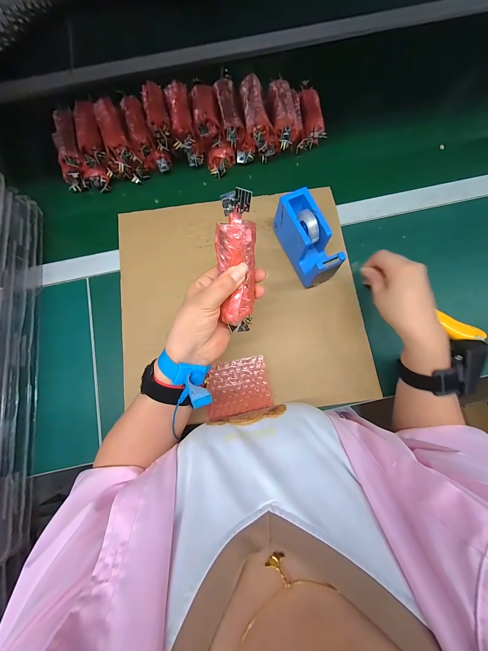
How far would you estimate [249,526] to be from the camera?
0.18 m

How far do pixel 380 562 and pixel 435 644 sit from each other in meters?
0.03

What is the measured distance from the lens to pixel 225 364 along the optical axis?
372 mm

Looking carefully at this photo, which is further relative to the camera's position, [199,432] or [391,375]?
[391,375]

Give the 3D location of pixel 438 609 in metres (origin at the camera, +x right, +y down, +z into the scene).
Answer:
(0.103, 0.150, 0.131)

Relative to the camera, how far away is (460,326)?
0.39 meters

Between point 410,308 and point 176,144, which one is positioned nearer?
point 410,308

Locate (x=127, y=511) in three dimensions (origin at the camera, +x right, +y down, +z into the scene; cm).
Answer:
(-9.5, 15.3, 20.3)

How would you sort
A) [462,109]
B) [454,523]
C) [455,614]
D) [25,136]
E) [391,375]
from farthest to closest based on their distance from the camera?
[462,109], [25,136], [391,375], [454,523], [455,614]

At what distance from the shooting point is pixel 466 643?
0.391 feet

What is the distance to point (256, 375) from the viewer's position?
0.37m

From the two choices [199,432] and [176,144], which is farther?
[176,144]

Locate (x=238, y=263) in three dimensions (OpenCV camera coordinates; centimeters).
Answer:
(-0.6, -6.1, 24.5)

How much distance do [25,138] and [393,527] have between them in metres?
1.04

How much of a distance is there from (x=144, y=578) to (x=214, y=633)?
5.3cm

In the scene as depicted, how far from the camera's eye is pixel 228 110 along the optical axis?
0.44 meters

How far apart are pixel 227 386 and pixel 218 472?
15.3 centimetres

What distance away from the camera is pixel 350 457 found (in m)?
0.23

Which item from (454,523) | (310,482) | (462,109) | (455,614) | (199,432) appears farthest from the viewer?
(462,109)

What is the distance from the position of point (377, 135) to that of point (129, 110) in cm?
92.7

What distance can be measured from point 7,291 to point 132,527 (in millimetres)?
389

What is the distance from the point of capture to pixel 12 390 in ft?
1.19

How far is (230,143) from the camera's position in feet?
1.48
